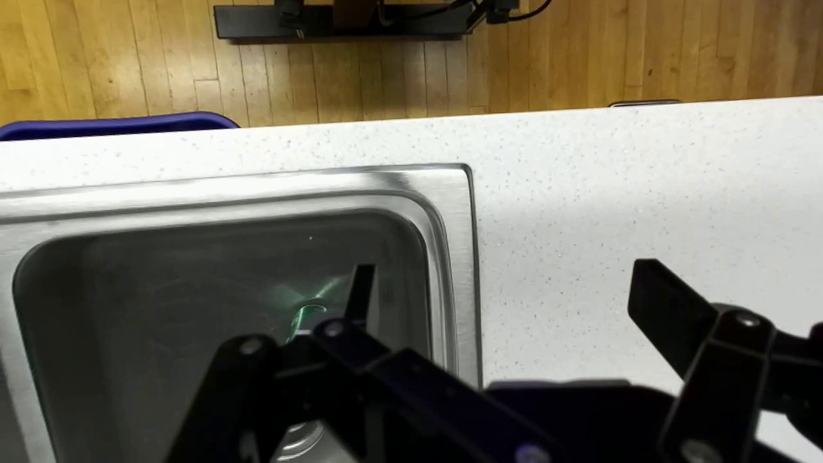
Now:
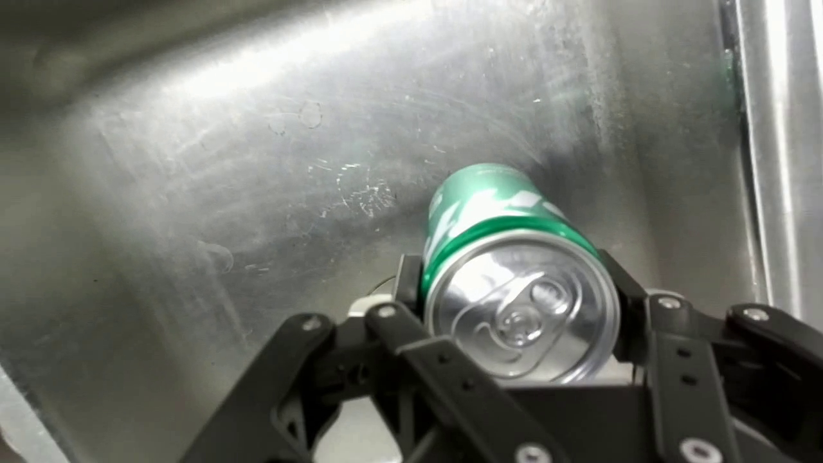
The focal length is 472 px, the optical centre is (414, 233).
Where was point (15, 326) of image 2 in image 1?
[53, 393]
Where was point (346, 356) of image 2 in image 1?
on the gripper
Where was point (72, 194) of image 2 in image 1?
[83, 308]
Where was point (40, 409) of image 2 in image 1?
[55, 442]
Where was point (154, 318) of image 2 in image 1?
[109, 386]
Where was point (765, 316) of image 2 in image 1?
on the gripper
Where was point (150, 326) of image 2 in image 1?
[106, 392]
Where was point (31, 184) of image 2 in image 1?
[69, 306]
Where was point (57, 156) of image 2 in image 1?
[81, 285]
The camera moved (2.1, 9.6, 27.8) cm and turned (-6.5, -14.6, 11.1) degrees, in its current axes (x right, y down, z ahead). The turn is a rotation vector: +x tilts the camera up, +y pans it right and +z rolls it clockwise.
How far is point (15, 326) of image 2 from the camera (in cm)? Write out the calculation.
Same point in image 1: (53, 393)
Lens distortion: small
With the camera's turn undone = (53, 393) rotated by (6.5, 14.6, -11.1) degrees = (248, 364)
Shift in x = 248 - 15 = 233 px
Pixels from centre = 248 - 414 = -166 px
Depth = (focal length * move right - pixels from centre * move ahead) / shift = (472 * 2.1 - (-166) * 27.8) / 233 = (991.2 - (-4614.8)) / 233 = 5606 / 233 = 24.1 cm
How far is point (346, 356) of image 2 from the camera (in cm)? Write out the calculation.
Same point in image 1: it moves with the camera, so can't triangulate
Depth ≈ 11.5 cm
